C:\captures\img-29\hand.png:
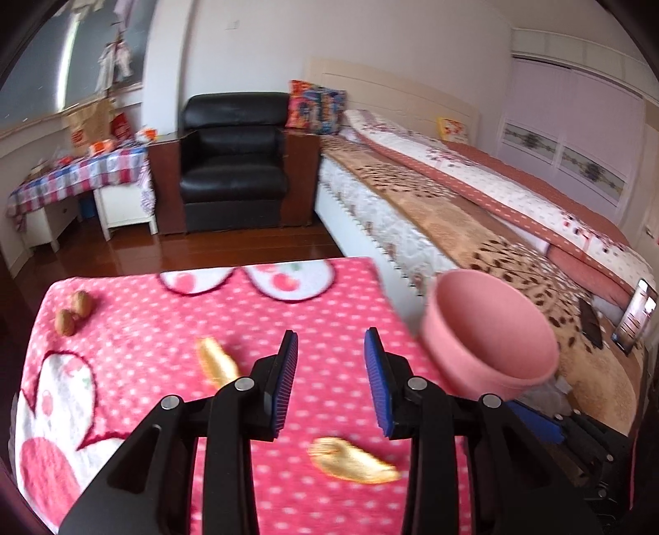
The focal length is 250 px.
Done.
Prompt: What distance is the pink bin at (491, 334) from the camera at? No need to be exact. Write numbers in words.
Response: Thirty-eight centimetres.

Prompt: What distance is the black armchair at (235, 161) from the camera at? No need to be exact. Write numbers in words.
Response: One hundred twenty-seven centimetres.

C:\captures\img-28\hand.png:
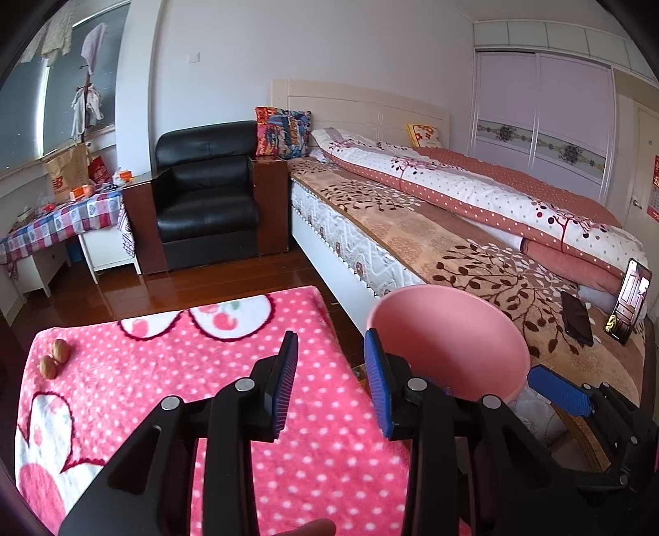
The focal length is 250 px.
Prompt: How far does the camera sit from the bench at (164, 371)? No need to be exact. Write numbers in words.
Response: Twenty-four centimetres.

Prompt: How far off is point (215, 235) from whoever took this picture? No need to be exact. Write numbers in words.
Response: One hundred twenty-three centimetres.

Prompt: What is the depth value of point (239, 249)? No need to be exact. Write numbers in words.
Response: One hundred thirty-three centimetres.

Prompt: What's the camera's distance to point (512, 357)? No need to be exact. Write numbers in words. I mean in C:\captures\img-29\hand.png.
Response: Thirty-three centimetres.

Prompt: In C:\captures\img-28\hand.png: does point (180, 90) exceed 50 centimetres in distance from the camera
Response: Yes.

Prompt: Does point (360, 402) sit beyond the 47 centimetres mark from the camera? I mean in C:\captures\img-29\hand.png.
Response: No.

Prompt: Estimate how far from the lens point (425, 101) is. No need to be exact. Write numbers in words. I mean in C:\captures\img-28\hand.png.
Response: One hundred ninety-three centimetres.

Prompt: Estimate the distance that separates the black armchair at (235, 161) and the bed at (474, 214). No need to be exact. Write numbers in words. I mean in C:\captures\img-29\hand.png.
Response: One hundred twenty-three centimetres.

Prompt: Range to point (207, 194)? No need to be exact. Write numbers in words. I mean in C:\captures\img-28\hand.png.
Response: One hundred thirty-two centimetres.

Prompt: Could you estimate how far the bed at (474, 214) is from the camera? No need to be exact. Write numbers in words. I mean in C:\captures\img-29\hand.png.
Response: Sixty-five centimetres.

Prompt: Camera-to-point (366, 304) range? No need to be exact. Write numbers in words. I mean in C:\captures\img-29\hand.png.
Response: Thirty-one centimetres.

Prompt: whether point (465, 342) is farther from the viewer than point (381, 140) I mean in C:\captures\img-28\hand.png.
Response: No.

